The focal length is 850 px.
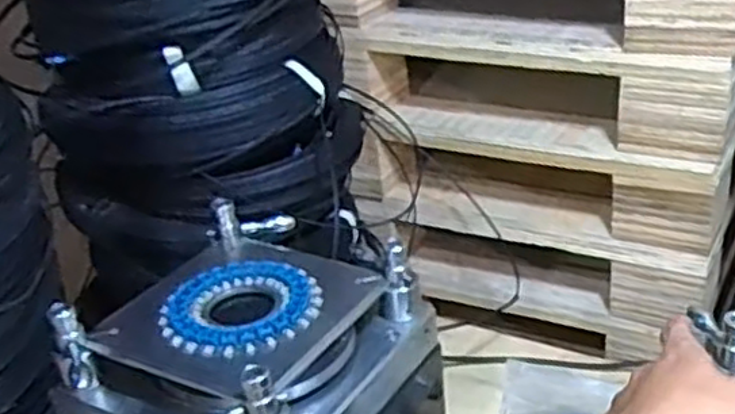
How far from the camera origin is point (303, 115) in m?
0.944

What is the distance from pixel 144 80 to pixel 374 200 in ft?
1.336

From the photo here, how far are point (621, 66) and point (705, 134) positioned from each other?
12.0cm

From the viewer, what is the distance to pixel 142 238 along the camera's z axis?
0.904 meters

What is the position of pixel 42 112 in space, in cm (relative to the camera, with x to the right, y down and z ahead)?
(-34.3, -9.6, 97.6)

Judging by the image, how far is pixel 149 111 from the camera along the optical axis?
90.1 centimetres

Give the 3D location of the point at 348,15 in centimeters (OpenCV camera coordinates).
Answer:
(-1.9, -23.3, 109.7)

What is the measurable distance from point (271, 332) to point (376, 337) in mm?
88

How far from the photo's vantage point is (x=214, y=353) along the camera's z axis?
0.614 meters

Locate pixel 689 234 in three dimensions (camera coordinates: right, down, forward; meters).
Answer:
(0.389, 0.033, 0.992)

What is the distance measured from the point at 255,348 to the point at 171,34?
39.3 centimetres

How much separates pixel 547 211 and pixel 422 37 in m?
0.272

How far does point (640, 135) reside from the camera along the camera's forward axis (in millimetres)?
971

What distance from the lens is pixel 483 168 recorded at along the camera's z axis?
113.6cm

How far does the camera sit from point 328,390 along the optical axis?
62.3 cm

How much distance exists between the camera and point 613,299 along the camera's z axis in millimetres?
1079

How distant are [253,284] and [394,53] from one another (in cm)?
54.8

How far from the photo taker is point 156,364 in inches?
24.72
